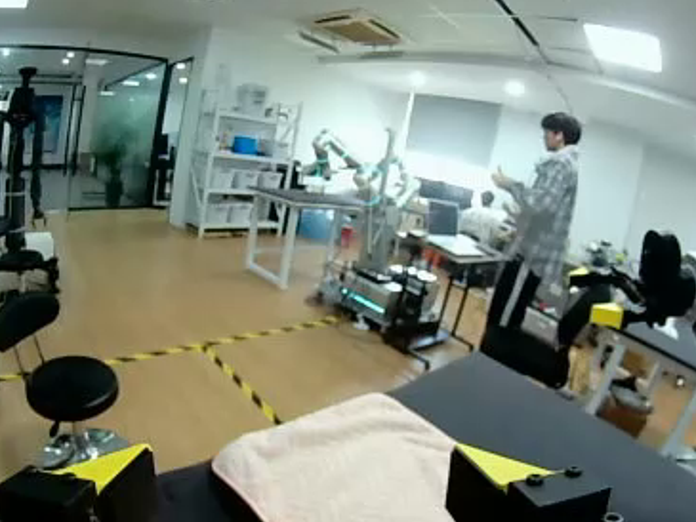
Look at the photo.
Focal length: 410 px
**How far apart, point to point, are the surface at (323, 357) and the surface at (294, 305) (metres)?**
Approx. 0.65 metres.

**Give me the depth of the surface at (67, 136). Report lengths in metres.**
Approx. 3.22 metres.

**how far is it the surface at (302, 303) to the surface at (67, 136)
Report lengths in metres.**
Approx. 2.97 metres.

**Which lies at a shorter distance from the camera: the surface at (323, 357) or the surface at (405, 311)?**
The surface at (323, 357).

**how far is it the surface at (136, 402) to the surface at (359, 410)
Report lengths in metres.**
Approx. 1.22 metres.

